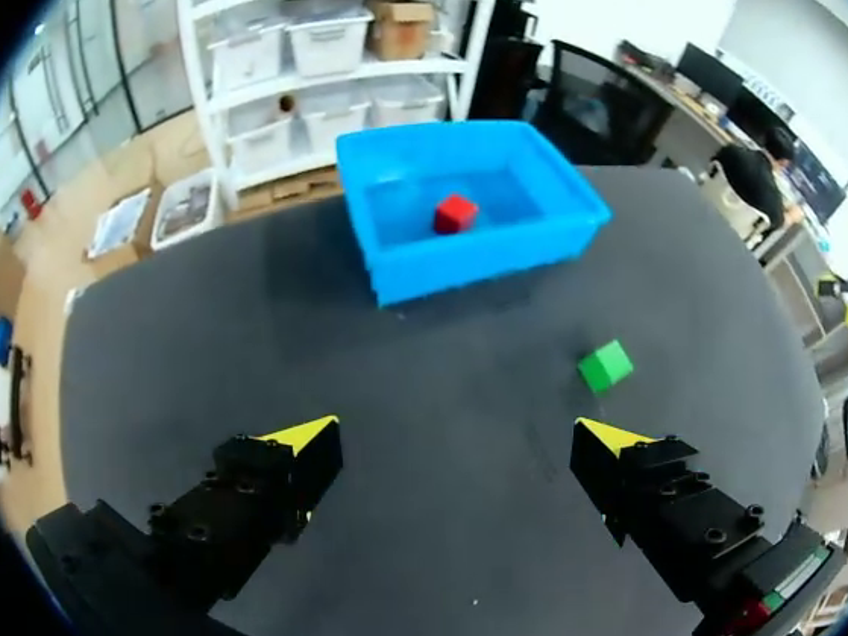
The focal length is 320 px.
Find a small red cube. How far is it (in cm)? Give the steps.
Pixel: (454, 214)
Opposite edges: (436, 214), (477, 214)
Apparent size = 477 − 436 = 41 px
Physical size ≈ 3.8 cm
Depth = focal length × physical size / apparent size = 320 × 3.8 / 41 = 29.7 cm
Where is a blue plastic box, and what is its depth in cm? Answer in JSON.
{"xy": [404, 255], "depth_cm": 20.7}
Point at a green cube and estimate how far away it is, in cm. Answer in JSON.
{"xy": [606, 366], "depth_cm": 23.7}
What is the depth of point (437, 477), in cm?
20.0
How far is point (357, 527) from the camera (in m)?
0.17
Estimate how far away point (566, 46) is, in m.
0.70
